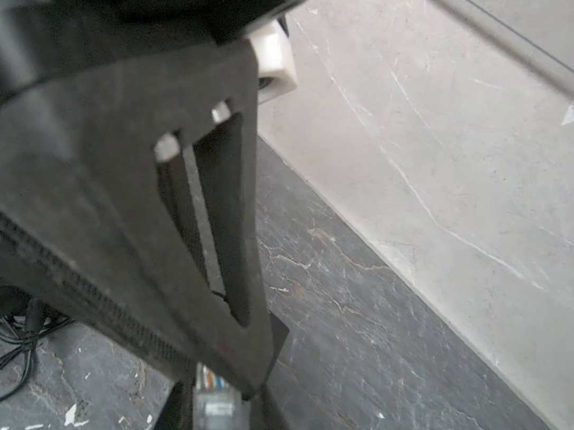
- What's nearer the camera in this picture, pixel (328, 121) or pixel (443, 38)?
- Pixel (443, 38).
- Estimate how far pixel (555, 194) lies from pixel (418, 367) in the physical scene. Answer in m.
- 0.196 metres.
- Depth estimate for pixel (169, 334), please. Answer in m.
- 0.070 metres.
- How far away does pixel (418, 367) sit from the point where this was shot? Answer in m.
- 0.354 metres.
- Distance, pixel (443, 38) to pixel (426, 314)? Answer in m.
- 0.264 metres.
